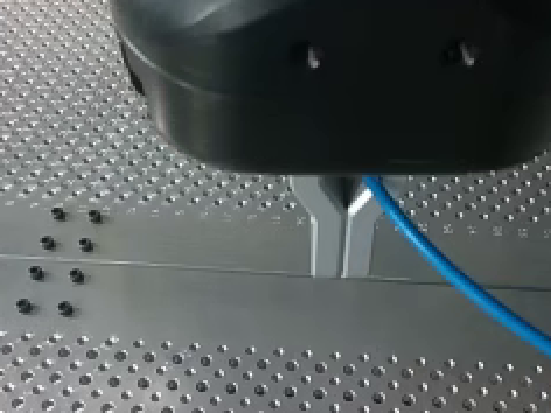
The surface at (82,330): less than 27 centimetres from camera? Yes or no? no
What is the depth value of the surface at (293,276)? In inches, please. 21 inches
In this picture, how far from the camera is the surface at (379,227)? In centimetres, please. 58 centimetres
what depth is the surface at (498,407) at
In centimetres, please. 47 centimetres
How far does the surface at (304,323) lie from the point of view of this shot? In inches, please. 20 inches
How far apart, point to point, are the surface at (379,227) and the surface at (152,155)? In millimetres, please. 212 millimetres
